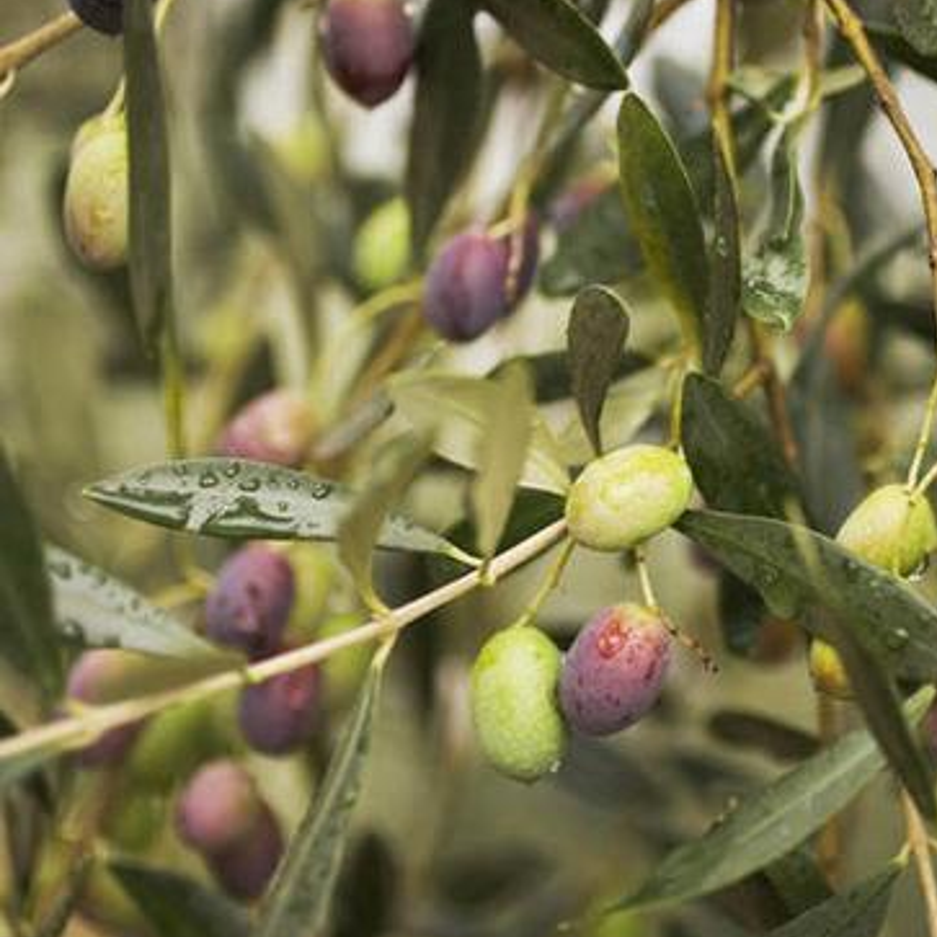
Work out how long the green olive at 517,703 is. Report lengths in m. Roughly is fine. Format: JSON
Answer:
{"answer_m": 0.02}
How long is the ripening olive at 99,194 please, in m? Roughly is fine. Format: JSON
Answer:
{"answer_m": 0.02}
